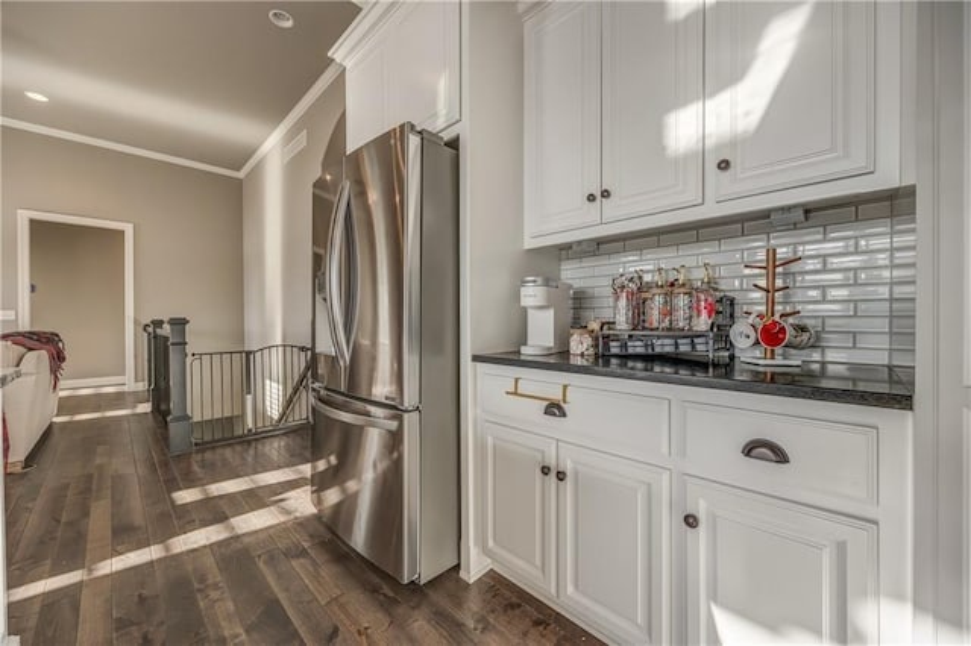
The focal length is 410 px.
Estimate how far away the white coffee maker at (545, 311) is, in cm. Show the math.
Endpoints: (545, 277), (545, 354)
Real size ≈ 32.6 cm
Size in pixels = 354 - 277 = 77 px
Distance = focal length * real size / size in pixels = 410 * 32.6 / 77 = 173.6 cm
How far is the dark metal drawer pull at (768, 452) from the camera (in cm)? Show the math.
Endpoints: (740, 449), (789, 458)
Real size ≈ 11.7 cm
Size in pixels = sqrt((789 - 740)^2 + (458 - 449)^2) = 50 px
Distance = focal length * real size / size in pixels = 410 * 11.7 / 50 = 95.9 cm
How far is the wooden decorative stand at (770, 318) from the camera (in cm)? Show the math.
Endpoints: (772, 247), (768, 360)
Real size ≈ 37.6 cm
Size in pixels = sqrt((772 - 768)^2 + (360 - 247)^2) = 113 px
Distance = focal length * real size / size in pixels = 410 * 37.6 / 113 = 136.4 cm
